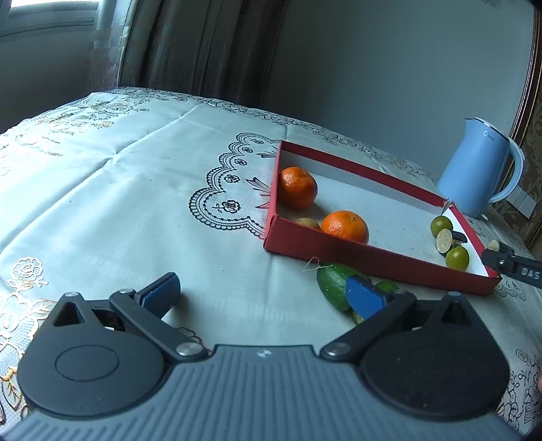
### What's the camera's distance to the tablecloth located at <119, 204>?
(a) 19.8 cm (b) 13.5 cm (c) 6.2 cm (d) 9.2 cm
(a)

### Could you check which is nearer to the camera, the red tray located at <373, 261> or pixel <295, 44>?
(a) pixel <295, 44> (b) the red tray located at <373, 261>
(b)

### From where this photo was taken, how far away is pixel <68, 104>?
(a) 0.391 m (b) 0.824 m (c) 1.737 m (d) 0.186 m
(a)

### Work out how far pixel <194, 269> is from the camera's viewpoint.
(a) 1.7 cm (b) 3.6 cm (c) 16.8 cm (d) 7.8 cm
(c)

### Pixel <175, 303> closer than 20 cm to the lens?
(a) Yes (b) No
(a)

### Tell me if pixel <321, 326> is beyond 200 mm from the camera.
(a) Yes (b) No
(b)

